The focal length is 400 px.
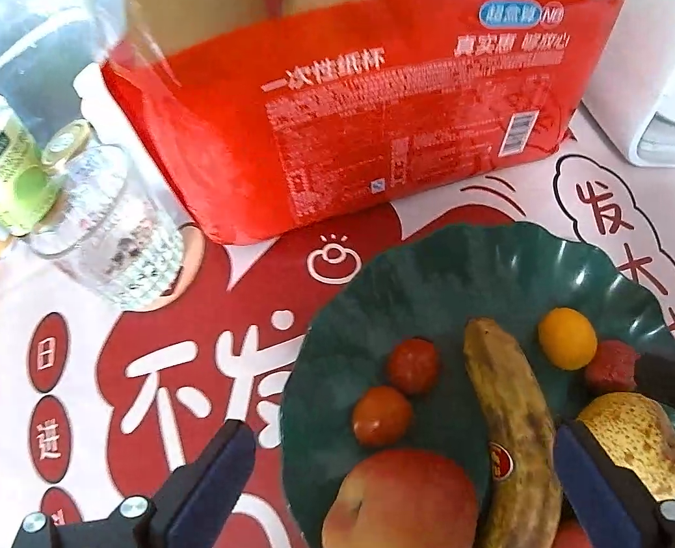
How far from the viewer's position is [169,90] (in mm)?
143

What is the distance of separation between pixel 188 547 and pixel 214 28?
0.164 metres

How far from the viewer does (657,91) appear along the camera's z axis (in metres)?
0.190

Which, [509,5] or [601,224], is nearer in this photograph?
[509,5]

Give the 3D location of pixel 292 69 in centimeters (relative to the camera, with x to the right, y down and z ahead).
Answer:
(-2.1, -8.6, 15.2)

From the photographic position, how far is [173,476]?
8.3cm

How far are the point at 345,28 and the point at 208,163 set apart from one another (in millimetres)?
89

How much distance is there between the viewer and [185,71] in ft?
0.449

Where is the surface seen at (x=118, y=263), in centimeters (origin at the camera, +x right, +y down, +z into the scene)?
(-13.6, -1.0, 22.2)

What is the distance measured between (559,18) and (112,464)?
0.364 metres

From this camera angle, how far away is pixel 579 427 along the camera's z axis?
3.57 inches

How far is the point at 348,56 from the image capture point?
155 millimetres

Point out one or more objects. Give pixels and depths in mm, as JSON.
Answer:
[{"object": "spotted banana", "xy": [512, 448], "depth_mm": 154}, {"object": "orange kumquat", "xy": [567, 337], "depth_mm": 182}, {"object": "green plate", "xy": [453, 266], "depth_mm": 219}]

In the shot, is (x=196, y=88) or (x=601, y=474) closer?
(x=601, y=474)

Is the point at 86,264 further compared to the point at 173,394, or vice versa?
the point at 173,394

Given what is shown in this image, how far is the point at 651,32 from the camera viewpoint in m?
0.171

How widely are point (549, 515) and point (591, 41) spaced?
25.6 cm

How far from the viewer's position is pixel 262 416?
8.39 inches
